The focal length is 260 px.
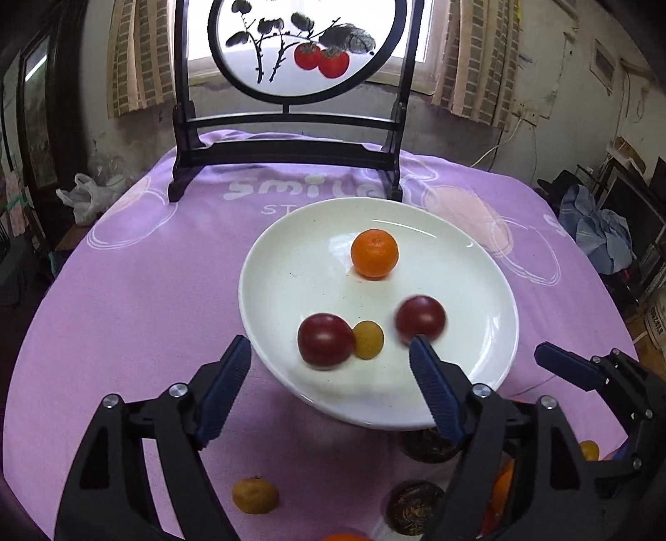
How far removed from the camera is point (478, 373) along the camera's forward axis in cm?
17.2

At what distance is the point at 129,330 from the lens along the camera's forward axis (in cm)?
17.8

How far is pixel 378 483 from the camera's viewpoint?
12.7 cm

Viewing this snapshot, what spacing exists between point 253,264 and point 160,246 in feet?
0.455

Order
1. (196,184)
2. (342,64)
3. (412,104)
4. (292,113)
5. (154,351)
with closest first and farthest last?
(154,351), (342,64), (292,113), (196,184), (412,104)

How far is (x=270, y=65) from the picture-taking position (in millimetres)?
272

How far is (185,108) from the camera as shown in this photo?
294 mm

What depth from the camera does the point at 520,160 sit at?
88.3 cm

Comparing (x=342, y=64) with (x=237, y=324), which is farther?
(x=342, y=64)

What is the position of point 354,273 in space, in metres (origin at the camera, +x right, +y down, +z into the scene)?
(0.024, -0.001, 0.250)

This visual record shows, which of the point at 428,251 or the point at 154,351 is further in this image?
the point at 428,251

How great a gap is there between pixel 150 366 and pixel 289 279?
150 mm

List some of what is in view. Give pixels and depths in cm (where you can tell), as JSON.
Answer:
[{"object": "orange mandarin", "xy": [374, 253], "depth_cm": 22.9}, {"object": "small yellow fruit", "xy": [368, 339], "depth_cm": 18.1}, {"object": "round painted screen", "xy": [291, 45]}, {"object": "white oval plate", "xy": [461, 357], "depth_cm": 19.1}, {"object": "small mandarin", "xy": [254, 495]}]

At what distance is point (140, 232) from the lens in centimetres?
26.6

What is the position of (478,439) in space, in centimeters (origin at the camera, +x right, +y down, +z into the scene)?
(4.1, 4.5, 5.0)

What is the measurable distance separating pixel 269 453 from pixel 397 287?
183 millimetres

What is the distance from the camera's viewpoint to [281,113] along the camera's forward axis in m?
0.321

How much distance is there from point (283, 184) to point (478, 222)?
0.304 metres
